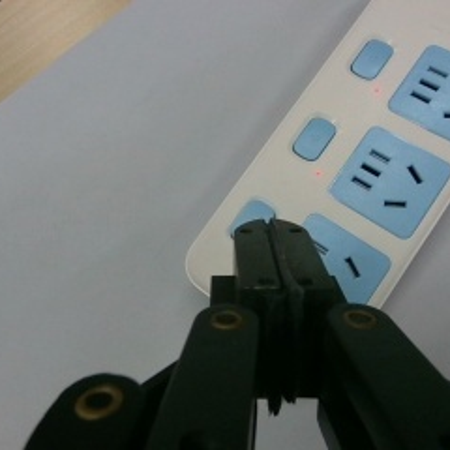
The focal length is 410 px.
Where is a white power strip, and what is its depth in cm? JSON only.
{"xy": [357, 173], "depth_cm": 15.5}
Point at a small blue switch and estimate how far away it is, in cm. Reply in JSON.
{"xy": [368, 64], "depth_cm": 16.6}
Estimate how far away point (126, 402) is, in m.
0.056
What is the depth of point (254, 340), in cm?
6.7
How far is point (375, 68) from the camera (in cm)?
16.5
